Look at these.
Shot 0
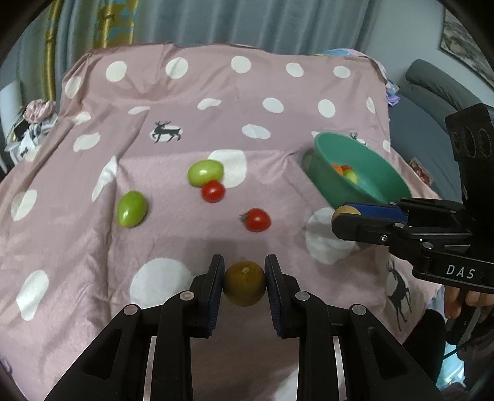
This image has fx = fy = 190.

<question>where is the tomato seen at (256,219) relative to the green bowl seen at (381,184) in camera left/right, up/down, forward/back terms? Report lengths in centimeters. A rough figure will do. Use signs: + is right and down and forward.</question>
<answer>(-27, 6, -10)</answer>
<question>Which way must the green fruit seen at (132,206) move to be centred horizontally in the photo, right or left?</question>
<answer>right</answer>
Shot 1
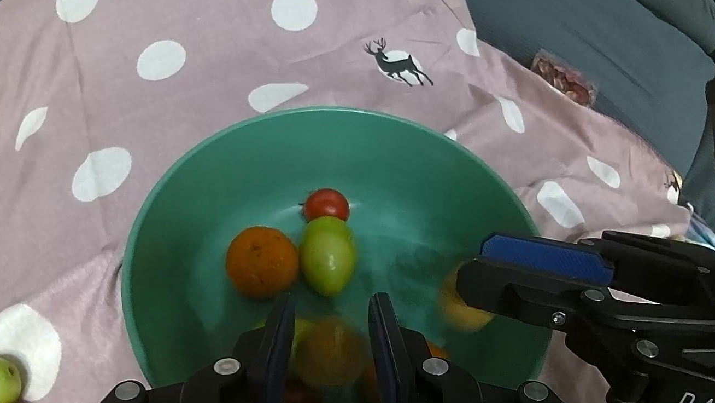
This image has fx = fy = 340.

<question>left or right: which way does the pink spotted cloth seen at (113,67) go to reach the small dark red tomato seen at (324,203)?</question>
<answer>right</answer>
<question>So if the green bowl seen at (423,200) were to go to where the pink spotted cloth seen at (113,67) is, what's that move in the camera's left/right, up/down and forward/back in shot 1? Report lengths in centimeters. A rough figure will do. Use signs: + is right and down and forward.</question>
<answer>(-36, -18, 11)</answer>
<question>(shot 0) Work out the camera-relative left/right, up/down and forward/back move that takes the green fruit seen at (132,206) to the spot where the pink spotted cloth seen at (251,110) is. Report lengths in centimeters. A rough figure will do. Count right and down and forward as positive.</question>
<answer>(14, -28, 30)</answer>
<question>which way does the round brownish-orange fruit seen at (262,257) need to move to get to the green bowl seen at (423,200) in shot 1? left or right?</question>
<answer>right</answer>
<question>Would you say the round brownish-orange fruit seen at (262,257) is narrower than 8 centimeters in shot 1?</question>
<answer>Yes</answer>
